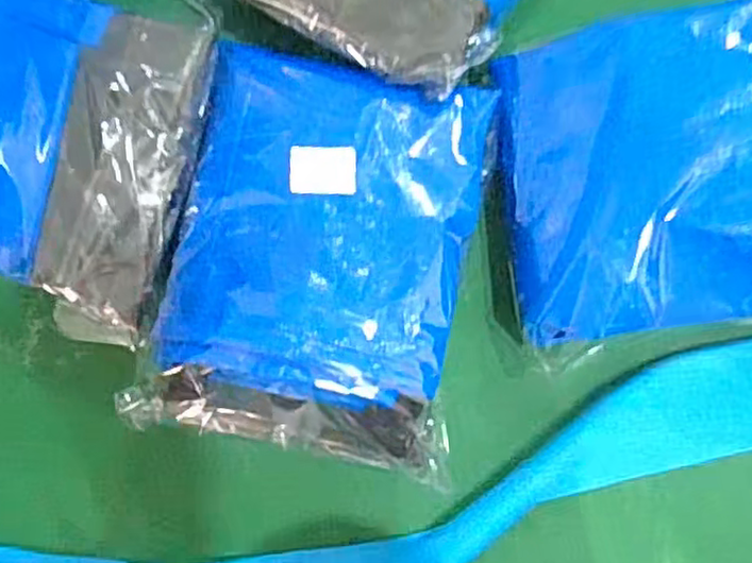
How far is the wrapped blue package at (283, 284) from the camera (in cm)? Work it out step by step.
Endpoints: (345, 68), (278, 445)
Real size ≈ 23.4 cm
Size in pixels = sqrt((345 - 278)^2 + (445 - 68)^2) = 383 px
Focal length ≈ 720 px
Depth = focal length * real size / size in pixels = 720 * 23.4 / 383 = 44.0 cm
